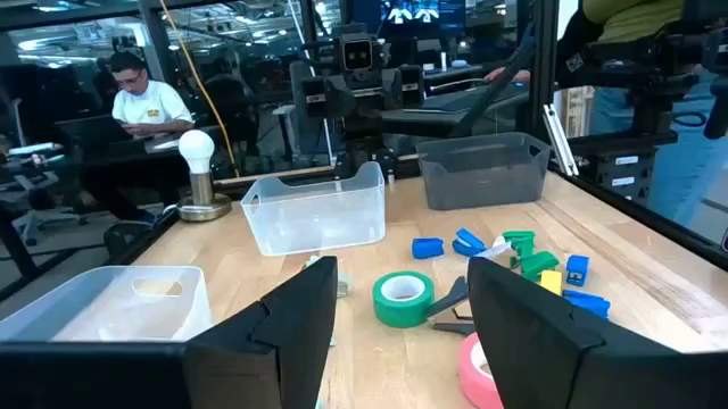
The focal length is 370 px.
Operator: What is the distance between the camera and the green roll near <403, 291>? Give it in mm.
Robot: Looks like 376 mm.
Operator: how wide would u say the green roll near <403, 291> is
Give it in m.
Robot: Looks like 0.056 m.
